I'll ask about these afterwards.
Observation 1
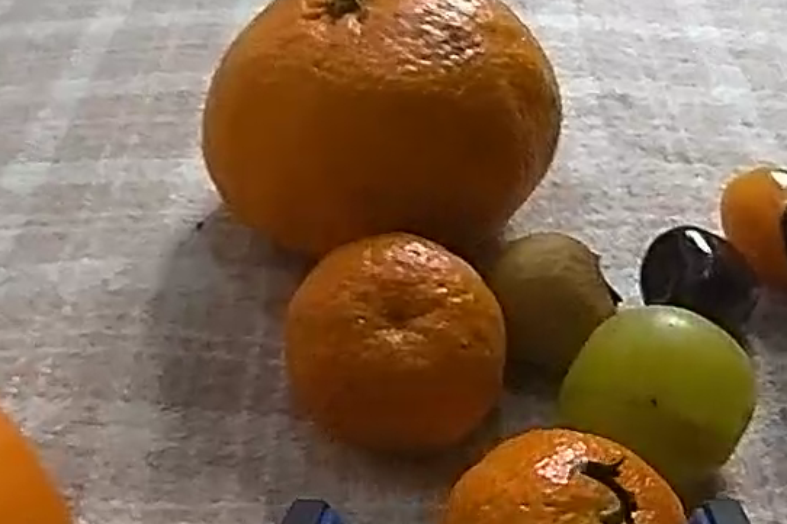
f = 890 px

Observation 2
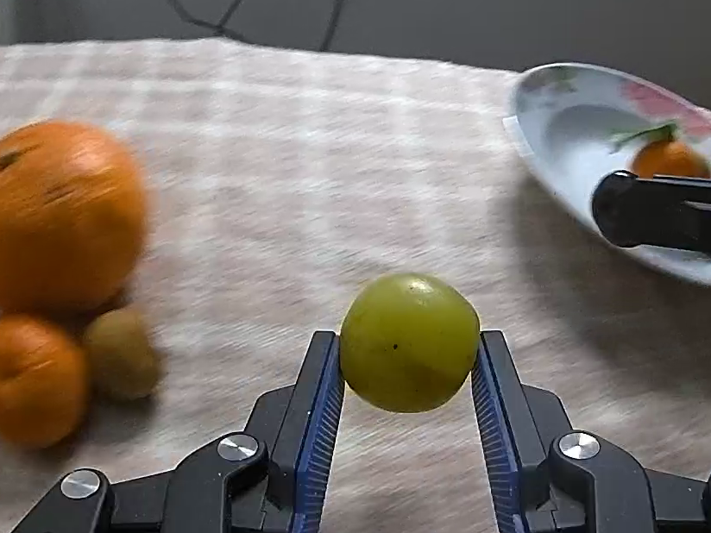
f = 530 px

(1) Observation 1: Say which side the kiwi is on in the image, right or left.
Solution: Right.
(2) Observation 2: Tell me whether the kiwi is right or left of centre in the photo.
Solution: Left.
